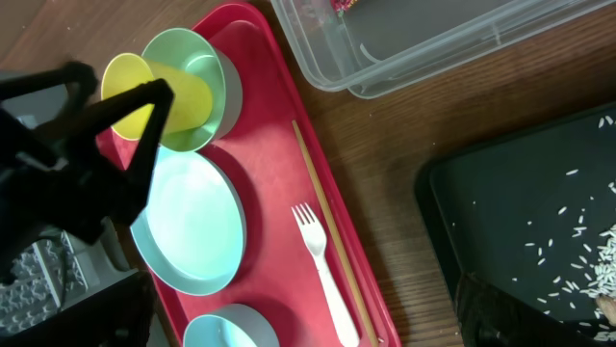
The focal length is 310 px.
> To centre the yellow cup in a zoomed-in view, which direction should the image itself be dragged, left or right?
right
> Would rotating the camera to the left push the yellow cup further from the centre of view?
no
